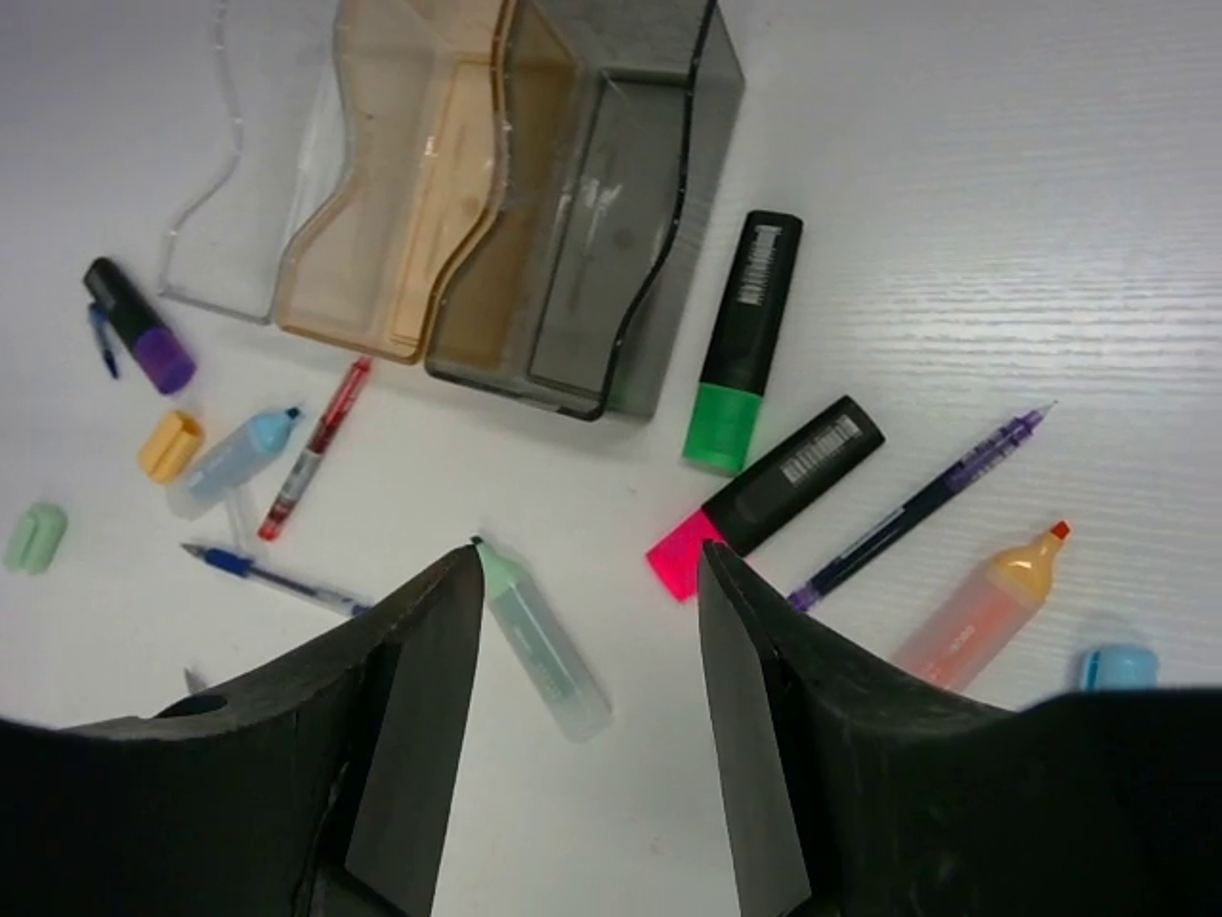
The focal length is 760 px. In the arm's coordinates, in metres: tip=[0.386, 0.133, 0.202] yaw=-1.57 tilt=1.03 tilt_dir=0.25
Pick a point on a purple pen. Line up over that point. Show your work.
Purple pen: at (1012, 434)
Where the gripper would land: (764, 551)
Error right in the image ~ 0.093 m
Error up in the image ~ 0.042 m
Image right, in the arm's axes = (cos(yaw), sin(yaw)) = (cos(-1.57), sin(-1.57)) = (0.001, -1.000)
Image up, in the arm's axes = (-sin(yaw), cos(yaw)) = (1.000, 0.001)
Move = error right * image right + error up * image up = 0.093 * (0.001, -1.000) + 0.042 * (1.000, 0.001) = (0.042, -0.093) m
Goal = tip + move = (0.386, 0.133) + (0.042, -0.093) = (0.428, 0.040) m
Length of the move = sqrt(0.042**2 + (-0.093)**2) = 0.102 m
Lined up to begin with (within 0.02 m)? 0.102 >= 0.02, so no
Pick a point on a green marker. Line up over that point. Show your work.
Green marker: at (562, 679)
Where the gripper would land: (764, 551)
Error right in the image ~ -0.089 m
Error up in the image ~ -0.055 m
Image right, in the arm's axes = (cos(yaw), sin(yaw)) = (cos(-1.57), sin(-1.57)) = (0.001, -1.000)
Image up, in the arm's axes = (-sin(yaw), cos(yaw)) = (1.000, 0.001)
Move = error right * image right + error up * image up = -0.089 * (0.001, -1.000) + (-0.055) * (1.000, 0.001) = (-0.055, 0.089) m
Goal = tip + move = (0.386, 0.133) + (-0.055, 0.089) = (0.331, 0.222) m
Length of the move = sqrt((-0.055)**2 + 0.089**2) = 0.105 m
Lined up to begin with (within 0.02 m)? 0.105 >= 0.02, so no
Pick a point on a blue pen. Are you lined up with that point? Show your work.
Blue pen: at (235, 564)
Where the gripper would land: (764, 551)
Error right in the image ~ -0.288 m
Error up in the image ~ -0.007 m
Image right, in the arm's axes = (cos(yaw), sin(yaw)) = (cos(-1.57), sin(-1.57)) = (0.001, -1.000)
Image up, in the arm's axes = (-sin(yaw), cos(yaw)) = (1.000, 0.001)
Move = error right * image right + error up * image up = -0.288 * (0.001, -1.000) + (-0.007) * (1.000, 0.001) = (-0.007, 0.288) m
Goal = tip + move = (0.386, 0.133) + (-0.007, 0.288) = (0.379, 0.421) m
Length of the move = sqrt((-0.007)**2 + 0.288**2) = 0.288 m
Lined up (within 0.02 m)? 0.288 >= 0.02, so no
